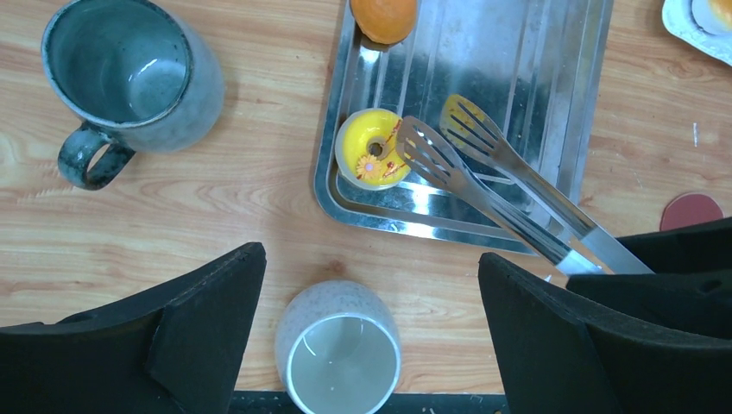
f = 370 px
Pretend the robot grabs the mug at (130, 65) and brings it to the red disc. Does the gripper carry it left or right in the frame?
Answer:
Right
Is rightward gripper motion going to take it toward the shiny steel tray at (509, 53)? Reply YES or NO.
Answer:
YES
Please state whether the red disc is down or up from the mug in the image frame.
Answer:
Down
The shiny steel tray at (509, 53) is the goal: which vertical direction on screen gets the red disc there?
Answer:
Up
